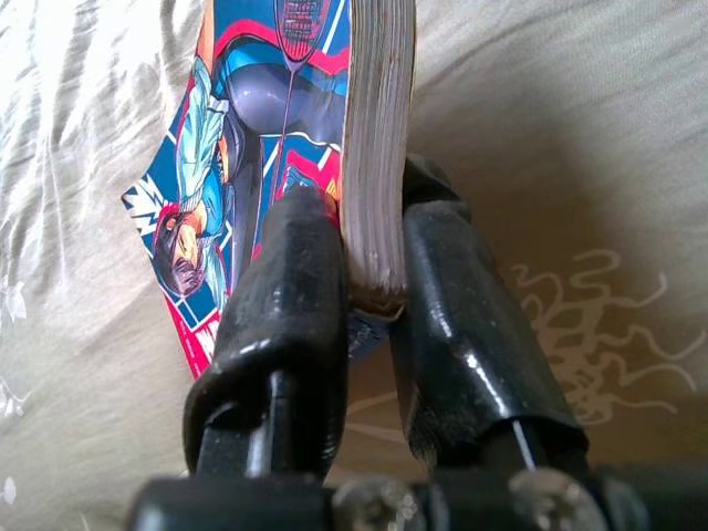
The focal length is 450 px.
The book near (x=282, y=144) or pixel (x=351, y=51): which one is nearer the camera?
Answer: Pixel (x=351, y=51).
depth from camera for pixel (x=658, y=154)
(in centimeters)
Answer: 11.8 cm.
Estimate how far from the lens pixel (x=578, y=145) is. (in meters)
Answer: 0.130 m.
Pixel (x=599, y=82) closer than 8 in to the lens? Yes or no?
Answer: Yes.
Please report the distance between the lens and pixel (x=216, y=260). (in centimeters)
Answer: 20.9 cm.
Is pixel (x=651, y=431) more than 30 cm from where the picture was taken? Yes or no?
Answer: No.
